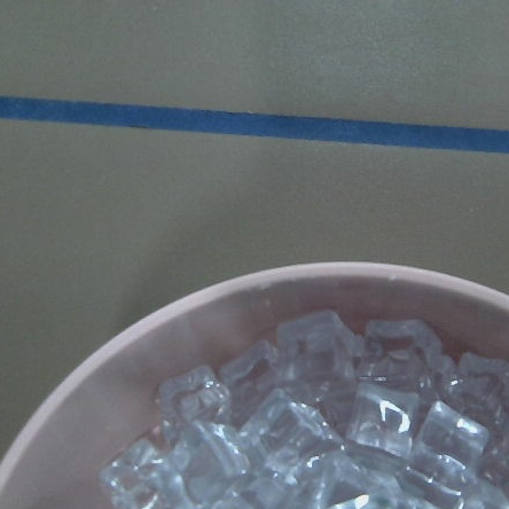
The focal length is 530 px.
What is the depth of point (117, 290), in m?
0.232
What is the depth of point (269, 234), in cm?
23.1
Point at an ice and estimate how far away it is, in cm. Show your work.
Position in the image: (190, 396)
Endpoints: (162, 413), (226, 389)
Size in pixels = √((226 - 162)² + (413 - 389)²) = 68 px
True size ≈ 2.3 cm
Depth = focal length · true size / size in pixels = 530 · 2.3 / 68 = 17.9 cm
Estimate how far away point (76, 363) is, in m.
0.231
